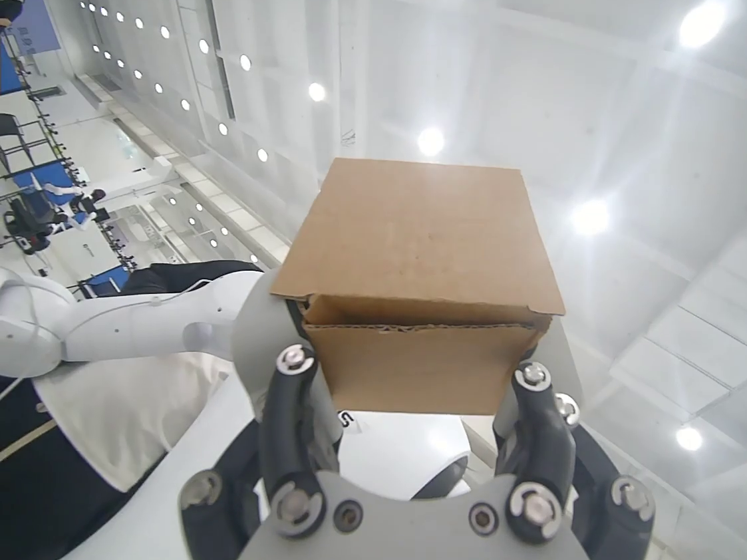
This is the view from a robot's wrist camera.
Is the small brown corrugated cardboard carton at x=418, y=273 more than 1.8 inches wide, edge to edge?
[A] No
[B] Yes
[B]
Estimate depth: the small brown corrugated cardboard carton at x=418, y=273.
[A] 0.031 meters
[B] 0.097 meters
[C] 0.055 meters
[B]
